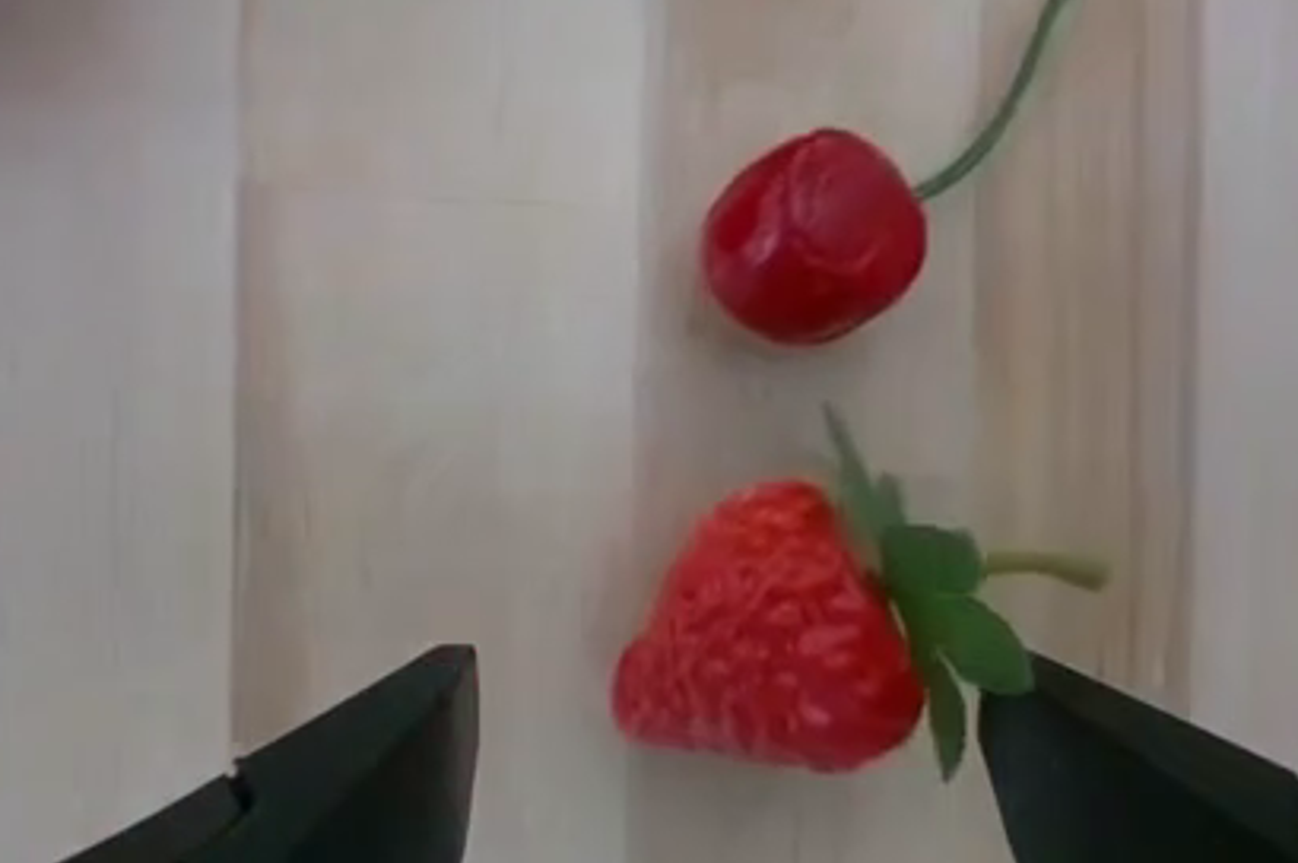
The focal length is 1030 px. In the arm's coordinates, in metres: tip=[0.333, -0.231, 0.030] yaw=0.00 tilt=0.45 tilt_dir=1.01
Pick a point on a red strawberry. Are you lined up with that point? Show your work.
Red strawberry: pixel (766, 629)
Where the gripper would land: (734, 690)
Error right in the picture ≈ 0.000 m
Error up in the picture ≈ 0.007 m
Picture right, in the arm's axes = (cos(yaw), sin(yaw)) = (cos(0.00), sin(0.00)) = (1.000, 0.000)
Picture up, in the arm's axes = (-sin(yaw), cos(yaw)) = (0.000, 1.000)
Move = error right × picture right + error up × picture up = 0.000 × (1.000, 0.000) + 0.007 × (0.000, 1.000) = (0.000, 0.007) m
New position = tip + move = (0.333, -0.231) + (0.000, 0.007) = (0.333, -0.224) m
Length of the move = √(0.000² + 0.007²) = 0.007 m
Lined up (within 0.02 m)? 0.007 < 0.02, so yes
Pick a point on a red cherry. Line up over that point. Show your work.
Red cherry: pixel (817, 239)
Where the gripper would land: (734, 690)
Error right in the picture ≈ 0.008 m
Error up in the picture ≈ 0.047 m
Picture right, in the arm's axes = (cos(yaw), sin(yaw)) = (cos(0.00), sin(0.00)) = (1.000, 0.000)
Picture up, in the arm's axes = (-sin(yaw), cos(yaw)) = (0.000, 1.000)
Move = error right × picture right + error up × picture up = 0.008 × (1.000, 0.000) + 0.047 × (0.000, 1.000) = (0.008, 0.047) m
New position = tip + move = (0.333, -0.231) + (0.008, 0.047) = (0.341, -0.184) m
Length of the move = √(0.008² + 0.047²) = 0.048 m
Lined up to begin with (within 0.02 m)? 0.048 ≥ 0.02, so no
